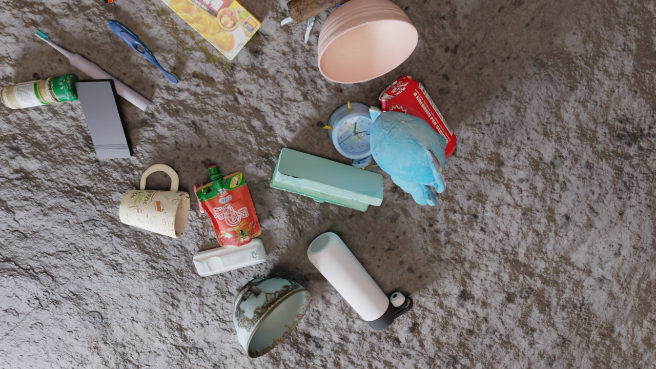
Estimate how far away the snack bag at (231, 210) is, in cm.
83.3
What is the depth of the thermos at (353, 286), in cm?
89.9
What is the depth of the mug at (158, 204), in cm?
80.9
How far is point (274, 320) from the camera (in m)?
0.831
